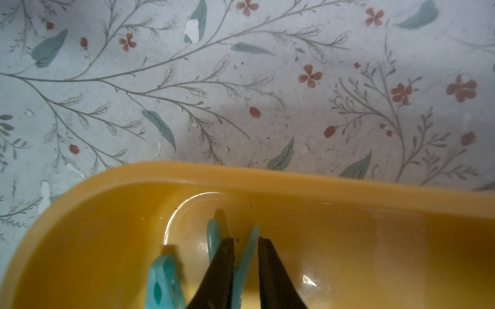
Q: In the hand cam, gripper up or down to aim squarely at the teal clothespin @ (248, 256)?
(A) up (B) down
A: (B)
